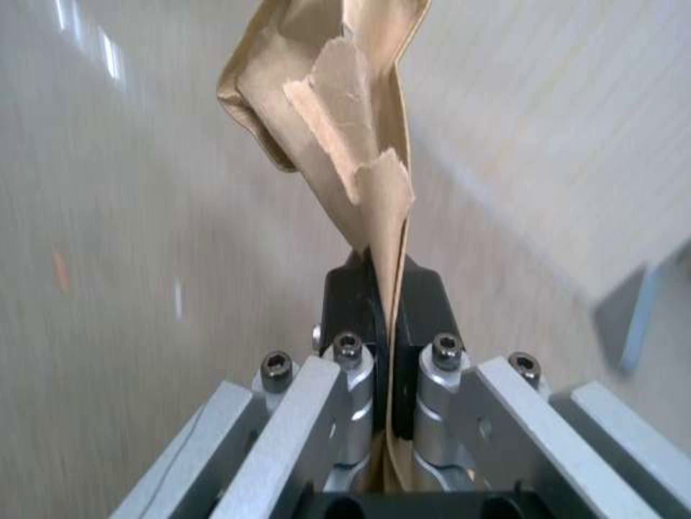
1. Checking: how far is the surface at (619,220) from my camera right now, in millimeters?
642
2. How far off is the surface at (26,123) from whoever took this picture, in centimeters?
31.6
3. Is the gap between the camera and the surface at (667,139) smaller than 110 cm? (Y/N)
Y.
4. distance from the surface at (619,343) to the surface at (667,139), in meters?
0.273
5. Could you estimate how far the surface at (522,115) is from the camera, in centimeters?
62.5
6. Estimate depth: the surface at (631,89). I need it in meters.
0.567
